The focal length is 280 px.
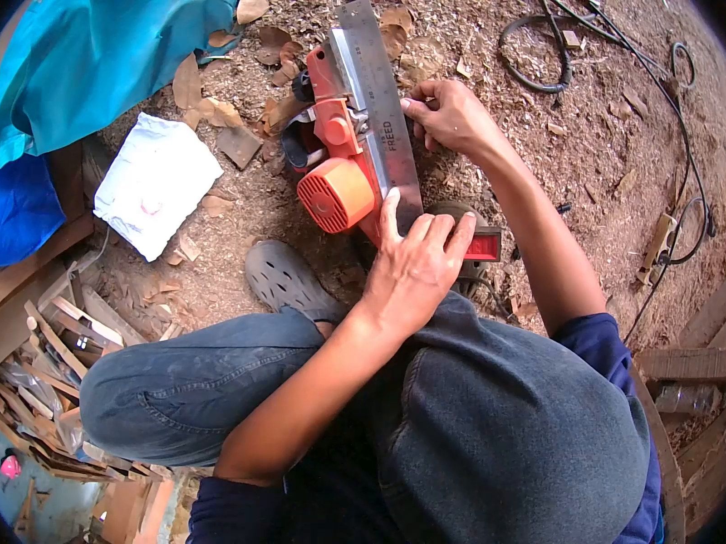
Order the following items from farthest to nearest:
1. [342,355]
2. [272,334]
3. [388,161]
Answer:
[272,334] > [388,161] > [342,355]

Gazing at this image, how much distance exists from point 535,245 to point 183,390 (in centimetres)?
42.1

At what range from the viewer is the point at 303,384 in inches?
9.82

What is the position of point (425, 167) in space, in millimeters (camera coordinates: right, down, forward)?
(86, -144, 360)

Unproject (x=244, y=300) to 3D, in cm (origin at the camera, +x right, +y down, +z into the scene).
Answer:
(-25.3, 6.2, 56.0)

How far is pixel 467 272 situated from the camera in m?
0.40

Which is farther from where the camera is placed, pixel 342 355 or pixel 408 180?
pixel 408 180

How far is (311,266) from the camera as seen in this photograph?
488 mm

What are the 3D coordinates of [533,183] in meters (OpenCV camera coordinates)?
(0.177, -0.092, 0.240)

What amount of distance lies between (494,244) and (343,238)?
0.782 ft

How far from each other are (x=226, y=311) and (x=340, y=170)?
47.3 centimetres

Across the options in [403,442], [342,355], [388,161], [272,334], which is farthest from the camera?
[272,334]

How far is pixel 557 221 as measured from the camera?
9.48 inches

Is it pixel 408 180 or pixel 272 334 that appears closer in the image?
pixel 408 180

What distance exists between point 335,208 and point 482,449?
243mm

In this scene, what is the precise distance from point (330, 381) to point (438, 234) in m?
0.18

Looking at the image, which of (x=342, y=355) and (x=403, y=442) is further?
(x=342, y=355)

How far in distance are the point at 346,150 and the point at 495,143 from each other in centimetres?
15.5

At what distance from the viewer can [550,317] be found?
290 millimetres

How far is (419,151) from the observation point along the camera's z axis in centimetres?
34.3

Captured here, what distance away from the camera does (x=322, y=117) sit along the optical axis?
25.3 cm

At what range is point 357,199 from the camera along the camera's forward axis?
0.928ft

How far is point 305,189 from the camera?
277 mm
